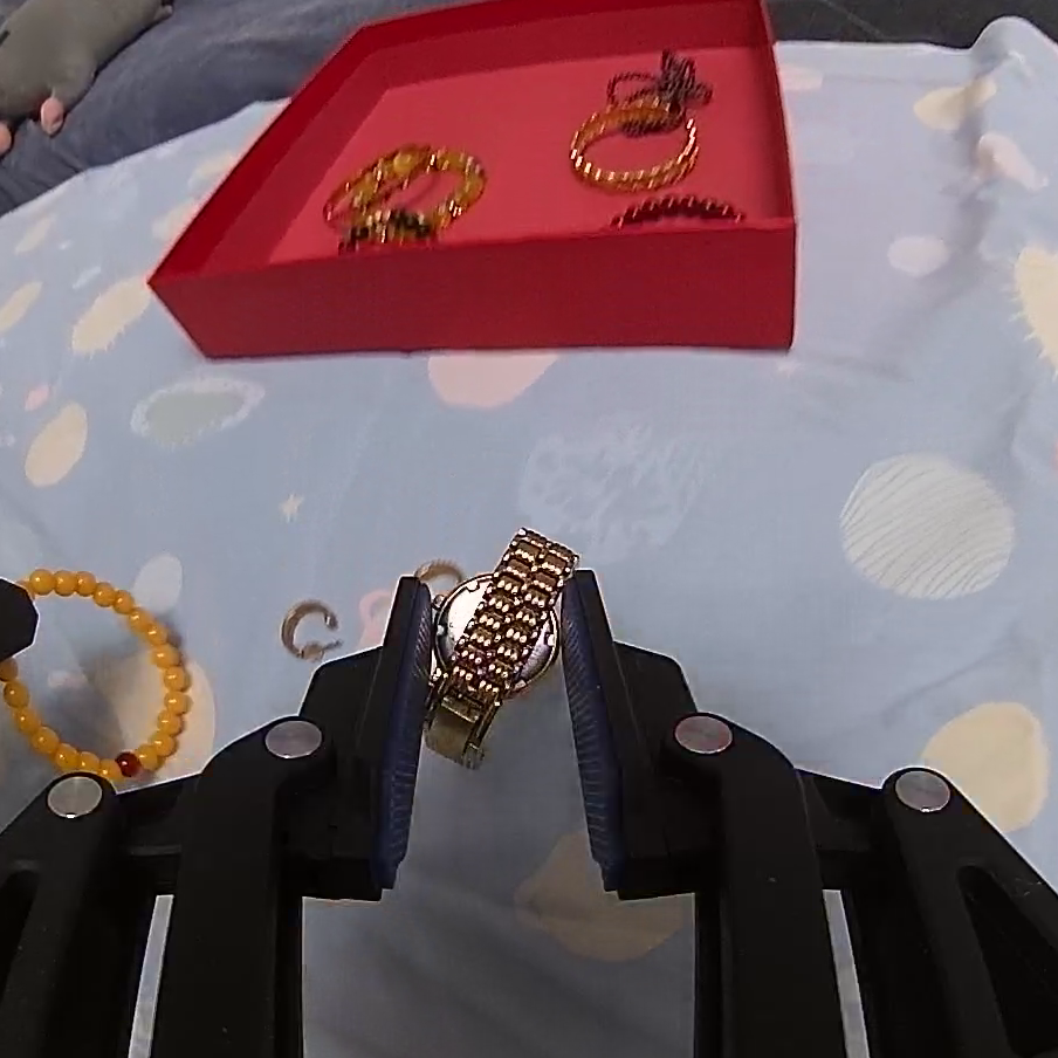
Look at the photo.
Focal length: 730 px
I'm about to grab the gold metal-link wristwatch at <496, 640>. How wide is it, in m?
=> 0.013m
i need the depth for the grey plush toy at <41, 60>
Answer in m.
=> It's roughly 0.909m from the lens.
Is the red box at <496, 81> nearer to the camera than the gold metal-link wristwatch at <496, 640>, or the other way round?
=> The gold metal-link wristwatch is in front.
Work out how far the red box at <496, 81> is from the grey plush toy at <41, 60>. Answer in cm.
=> 98.8cm
